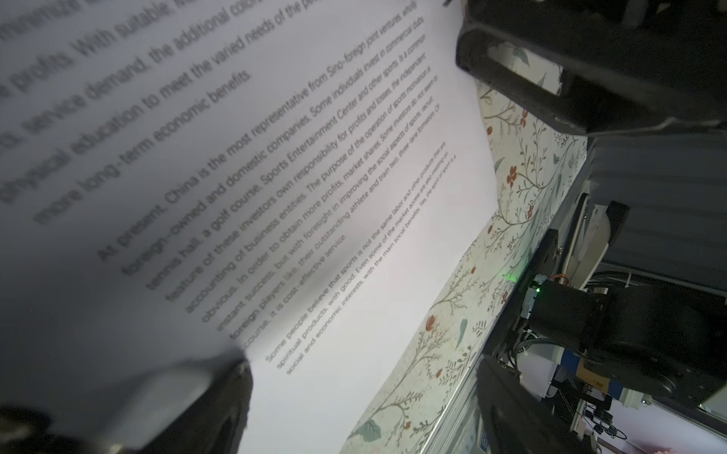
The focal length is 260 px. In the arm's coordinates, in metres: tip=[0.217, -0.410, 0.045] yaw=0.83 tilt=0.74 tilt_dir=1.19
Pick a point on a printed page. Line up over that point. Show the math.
Printed page: at (248, 177)
Going straight down, the gripper lands at: (320, 336)
Offset right in the picture ≈ -0.026 m
Offset up in the picture ≈ 0.067 m
Picture right, in the arm's axes = (cos(yaw), sin(yaw)) = (cos(0.83), sin(0.83)) = (0.675, 0.738)
Picture up, in the arm's axes = (-sin(yaw), cos(yaw)) = (-0.738, 0.675)
Move = offset right · picture right + offset up · picture up = -0.026 · (0.675, 0.738) + 0.067 · (-0.738, 0.675) = (-0.067, 0.026) m
Target = tip + move = (0.217, -0.410) + (-0.067, 0.026) = (0.150, -0.384) m
Length of the move = √((-0.067)² + 0.026²) = 0.072 m
Lined up to begin with (within 0.02 m)? 0.072 ≥ 0.02, so no
